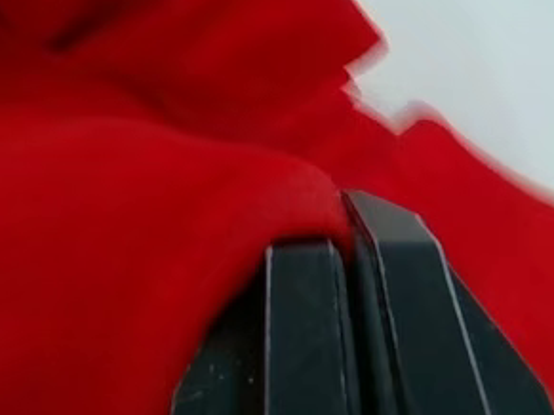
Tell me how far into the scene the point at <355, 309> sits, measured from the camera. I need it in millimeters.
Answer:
68
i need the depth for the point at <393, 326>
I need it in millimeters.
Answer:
64
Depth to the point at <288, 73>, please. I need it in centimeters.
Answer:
16.2
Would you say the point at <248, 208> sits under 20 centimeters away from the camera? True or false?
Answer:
True.
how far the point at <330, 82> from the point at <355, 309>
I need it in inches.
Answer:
4.3
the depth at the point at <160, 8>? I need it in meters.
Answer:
0.142
